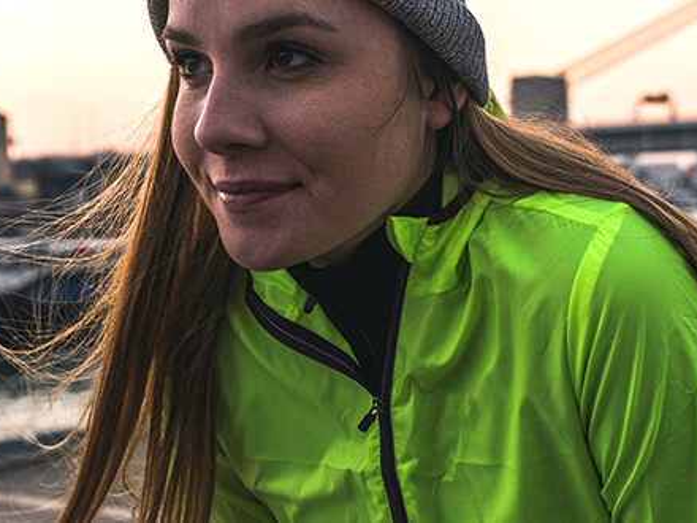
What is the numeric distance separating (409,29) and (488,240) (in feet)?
0.79

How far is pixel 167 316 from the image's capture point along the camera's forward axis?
1581 millimetres

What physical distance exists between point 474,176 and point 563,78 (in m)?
3.86

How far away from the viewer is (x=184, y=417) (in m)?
1.60

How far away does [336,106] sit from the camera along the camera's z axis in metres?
1.20

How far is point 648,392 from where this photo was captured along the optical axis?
1073mm

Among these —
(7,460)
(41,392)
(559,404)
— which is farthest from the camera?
(7,460)

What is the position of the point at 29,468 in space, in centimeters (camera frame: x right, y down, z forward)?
(-157, 103, 608)

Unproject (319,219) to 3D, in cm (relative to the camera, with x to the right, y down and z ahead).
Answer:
(-3, -5, 126)

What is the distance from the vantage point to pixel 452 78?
1.34 metres

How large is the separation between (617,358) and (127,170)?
902 mm

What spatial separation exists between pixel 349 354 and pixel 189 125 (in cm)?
32

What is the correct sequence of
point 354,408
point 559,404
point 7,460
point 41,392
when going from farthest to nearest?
1. point 7,460
2. point 41,392
3. point 354,408
4. point 559,404

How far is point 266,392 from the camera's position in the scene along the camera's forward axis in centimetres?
152

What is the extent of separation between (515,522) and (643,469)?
15 centimetres

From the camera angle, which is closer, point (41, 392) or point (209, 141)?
point (209, 141)

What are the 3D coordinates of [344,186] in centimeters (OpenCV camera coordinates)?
(0, -8, 125)

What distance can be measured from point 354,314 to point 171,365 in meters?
0.29

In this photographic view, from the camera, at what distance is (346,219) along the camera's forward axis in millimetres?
1276

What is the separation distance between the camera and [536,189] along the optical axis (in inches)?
51.5

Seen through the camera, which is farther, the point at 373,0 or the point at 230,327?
the point at 230,327

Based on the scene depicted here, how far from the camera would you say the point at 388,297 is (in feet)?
4.66

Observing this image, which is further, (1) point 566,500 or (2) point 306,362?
(2) point 306,362
